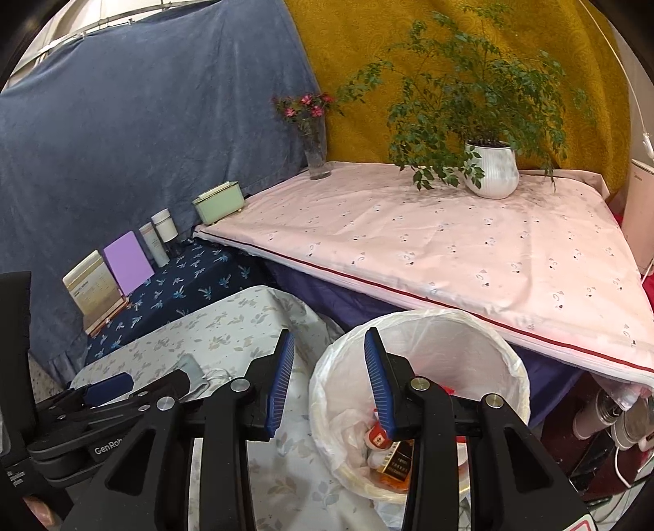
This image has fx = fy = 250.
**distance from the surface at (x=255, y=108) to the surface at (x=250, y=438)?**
121.8 cm.

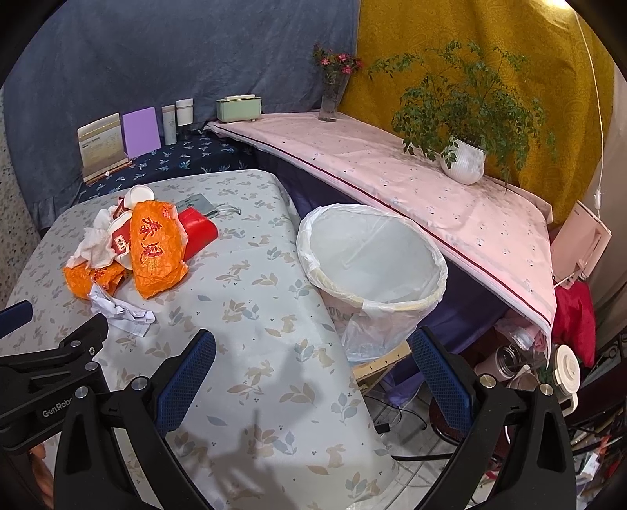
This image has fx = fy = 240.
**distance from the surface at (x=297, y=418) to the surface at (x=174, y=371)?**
16.5 cm.

